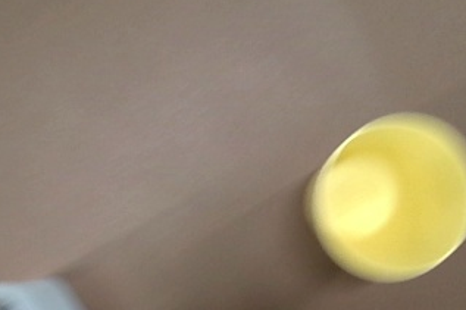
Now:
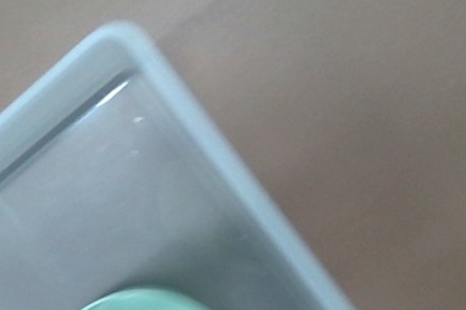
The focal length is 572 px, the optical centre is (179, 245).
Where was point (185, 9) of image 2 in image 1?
[108, 232]
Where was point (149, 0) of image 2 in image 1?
[75, 221]
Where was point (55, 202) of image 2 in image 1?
out of view
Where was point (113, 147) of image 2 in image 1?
out of view
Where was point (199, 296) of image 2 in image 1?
out of view
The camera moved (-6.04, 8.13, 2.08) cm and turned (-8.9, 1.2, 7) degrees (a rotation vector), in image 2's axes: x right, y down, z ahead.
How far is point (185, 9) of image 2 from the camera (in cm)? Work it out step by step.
Same point in image 1: (108, 232)
Lens distortion: small
Without the rotation = (108, 232) rotated by (8.9, -1.2, -7) degrees = (88, 152)
Parallax in y = 152 - 9 = 143 px
Pixels from centre = 152 - 245 = -93 px
Depth = (focal length * move down - pixels from centre * move ahead) / parallax = (572 * 8.13 - (-93) * 2.08) / 143 = (4650.36 - (-193.44)) / 143 = 4843.8 / 143 = 33.9 cm
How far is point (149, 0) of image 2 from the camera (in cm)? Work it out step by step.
Same point in image 1: (75, 221)
Lens distortion: small
Without the rotation = (75, 221) rotated by (8.9, -1.2, -7) degrees = (53, 145)
Parallax in y = 145 - 0 = 145 px
Pixels from centre = 145 - 245 = -100 px
Depth = (focal length * move down - pixels from centre * move ahead) / parallax = (572 * 8.13 - (-100) * 2.08) / 145 = (4650.36 - (-208)) / 145 = 4858.36 / 145 = 33.5 cm
